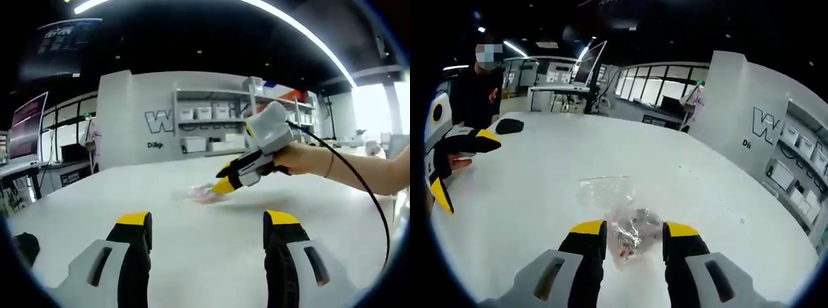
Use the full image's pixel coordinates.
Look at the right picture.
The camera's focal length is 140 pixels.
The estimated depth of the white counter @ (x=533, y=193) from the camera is 16 cm.
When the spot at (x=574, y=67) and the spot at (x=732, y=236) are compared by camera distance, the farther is the spot at (x=574, y=67).
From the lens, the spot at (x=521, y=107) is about 281 cm away.
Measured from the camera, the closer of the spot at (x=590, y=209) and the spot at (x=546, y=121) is the spot at (x=590, y=209).
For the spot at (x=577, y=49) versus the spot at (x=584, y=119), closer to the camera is the spot at (x=584, y=119).
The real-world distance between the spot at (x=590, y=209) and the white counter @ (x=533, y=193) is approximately 9 cm.
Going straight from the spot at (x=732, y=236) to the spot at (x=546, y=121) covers 65 cm.
